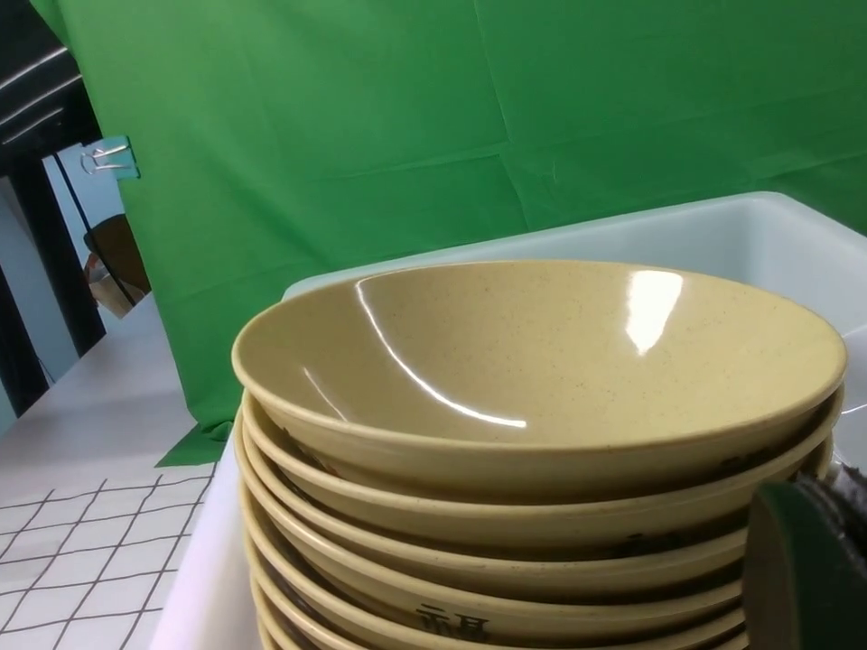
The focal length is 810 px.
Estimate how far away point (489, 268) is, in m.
0.395
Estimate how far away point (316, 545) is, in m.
0.234
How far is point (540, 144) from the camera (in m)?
0.633
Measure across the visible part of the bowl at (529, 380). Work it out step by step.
Physical span ≈ 18.0 cm
Edge pixels: (245, 387), (842, 375)
Span in the image = √((842 − 245)² + (387 − 375)²) = 597 px
